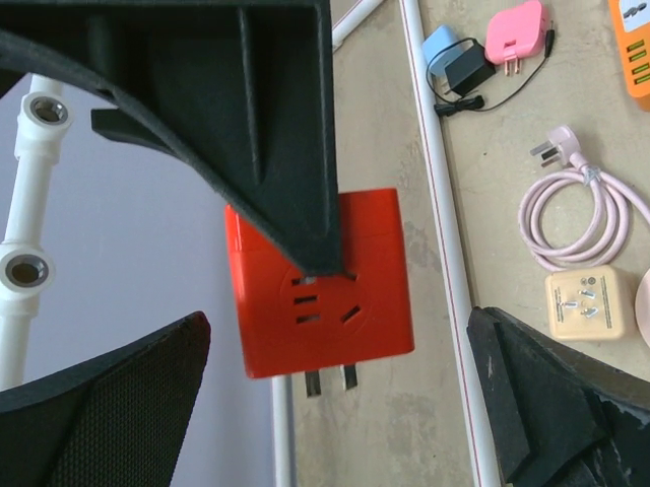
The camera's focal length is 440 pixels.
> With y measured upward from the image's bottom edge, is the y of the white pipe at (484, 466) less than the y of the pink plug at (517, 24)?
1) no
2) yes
2
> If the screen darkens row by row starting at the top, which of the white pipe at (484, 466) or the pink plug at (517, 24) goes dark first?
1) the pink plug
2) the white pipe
1
